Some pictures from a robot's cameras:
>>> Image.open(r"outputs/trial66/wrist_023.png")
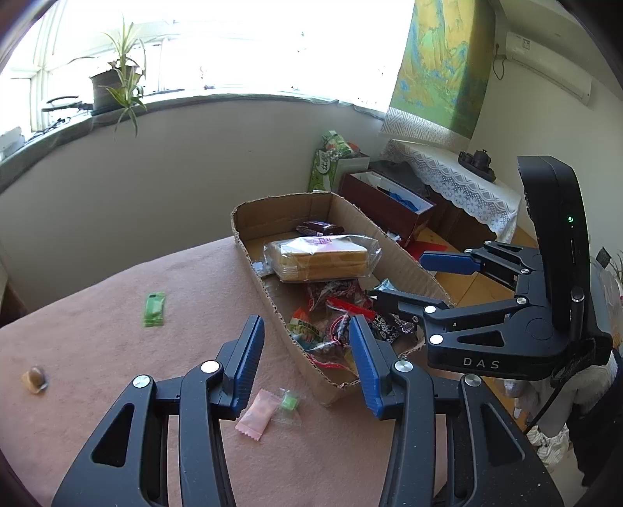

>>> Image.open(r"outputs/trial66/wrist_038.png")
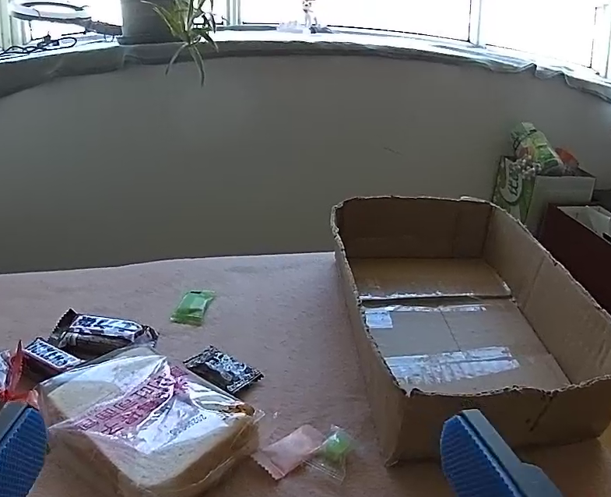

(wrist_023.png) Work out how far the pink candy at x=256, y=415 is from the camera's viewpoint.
17.2 cm.
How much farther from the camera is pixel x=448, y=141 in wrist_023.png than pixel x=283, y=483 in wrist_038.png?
110.3 cm.
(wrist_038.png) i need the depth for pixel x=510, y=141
92.3 cm.
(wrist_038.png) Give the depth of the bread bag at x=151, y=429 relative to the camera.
22.1 cm.
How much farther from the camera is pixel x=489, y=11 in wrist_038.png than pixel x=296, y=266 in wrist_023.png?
132.7 cm.
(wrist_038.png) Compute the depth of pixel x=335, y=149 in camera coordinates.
84.7 cm.
